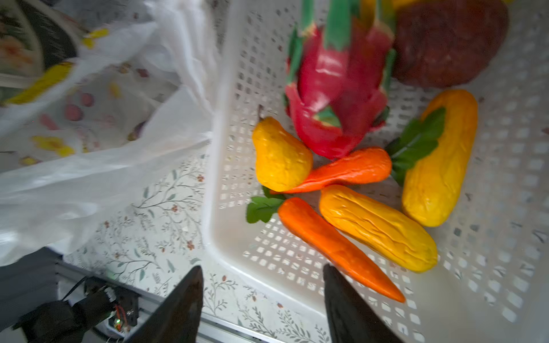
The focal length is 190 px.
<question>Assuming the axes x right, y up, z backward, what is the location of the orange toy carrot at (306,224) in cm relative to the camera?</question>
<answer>(4.6, -6.1, -21.7)</answer>
